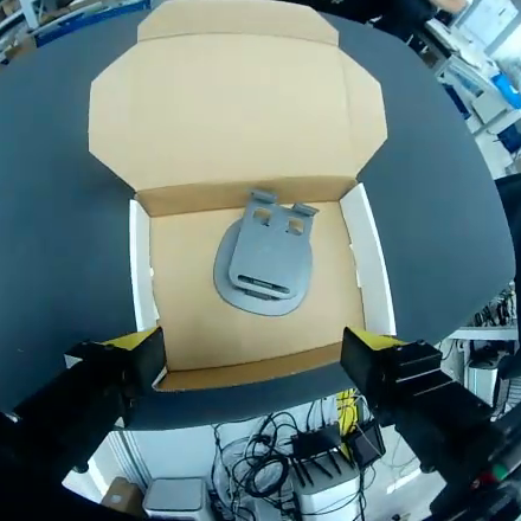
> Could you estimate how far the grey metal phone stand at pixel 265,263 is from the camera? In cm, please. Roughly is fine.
21 cm.
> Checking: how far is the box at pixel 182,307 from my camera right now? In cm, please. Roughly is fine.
20 cm.
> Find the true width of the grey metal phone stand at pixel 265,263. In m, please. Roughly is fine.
0.08 m.
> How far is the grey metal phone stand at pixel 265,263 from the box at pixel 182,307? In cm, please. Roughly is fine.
8 cm.
